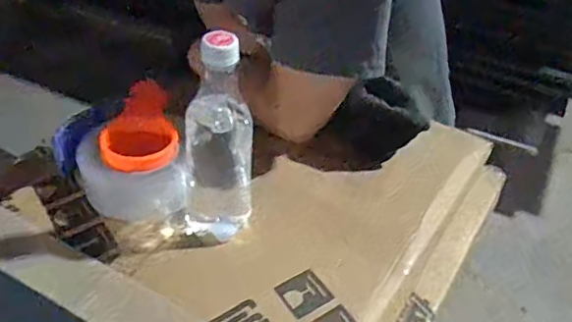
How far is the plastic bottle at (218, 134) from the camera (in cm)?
54.5
